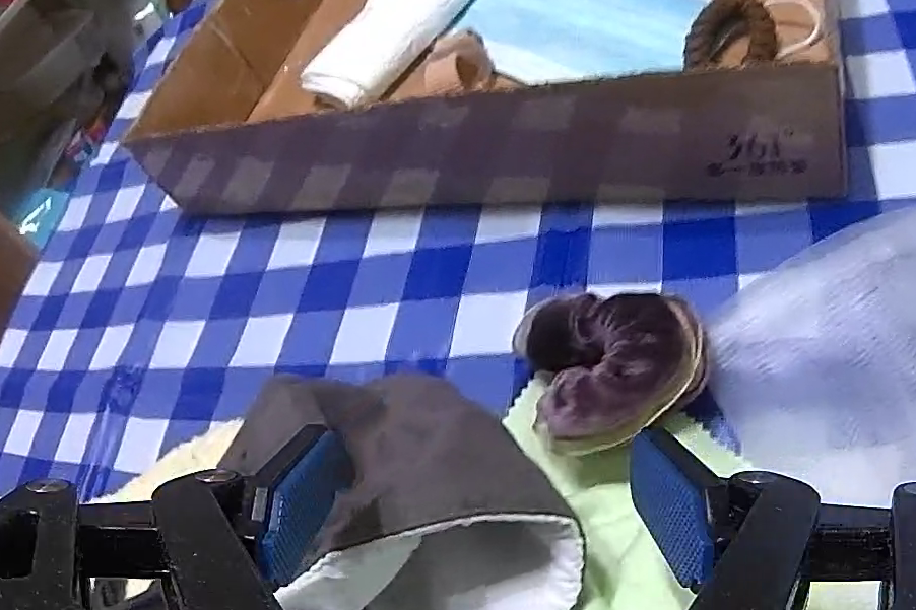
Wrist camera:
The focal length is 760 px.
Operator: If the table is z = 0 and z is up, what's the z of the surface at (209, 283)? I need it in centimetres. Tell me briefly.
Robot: Measured up from the table, the surface at (209, 283) is at 0.0 centimeters.
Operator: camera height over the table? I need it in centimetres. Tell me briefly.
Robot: The camera is 22.5 centimeters above the table.
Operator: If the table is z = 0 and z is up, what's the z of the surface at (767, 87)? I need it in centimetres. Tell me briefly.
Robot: Measured up from the table, the surface at (767, 87) is at 5.9 centimeters.
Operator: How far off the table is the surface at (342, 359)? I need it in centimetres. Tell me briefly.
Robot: The surface at (342, 359) is 0.0 centimeters above the table.
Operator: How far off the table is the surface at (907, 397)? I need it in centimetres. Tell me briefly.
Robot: The surface at (907, 397) is 2.8 centimeters above the table.
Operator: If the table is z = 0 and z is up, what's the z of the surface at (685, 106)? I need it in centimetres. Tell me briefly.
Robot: The surface at (685, 106) is 5.2 centimeters above the table.
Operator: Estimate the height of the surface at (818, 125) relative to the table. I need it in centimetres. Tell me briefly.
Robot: Relative to the table, the height of the surface at (818, 125) is 4.0 centimeters.
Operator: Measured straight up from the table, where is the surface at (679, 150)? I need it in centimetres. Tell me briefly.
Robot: The surface at (679, 150) is 3.0 centimeters above the table.
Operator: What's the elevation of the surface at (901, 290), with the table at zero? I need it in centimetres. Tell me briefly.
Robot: Relative to the table, the height of the surface at (901, 290) is 2.6 centimeters.
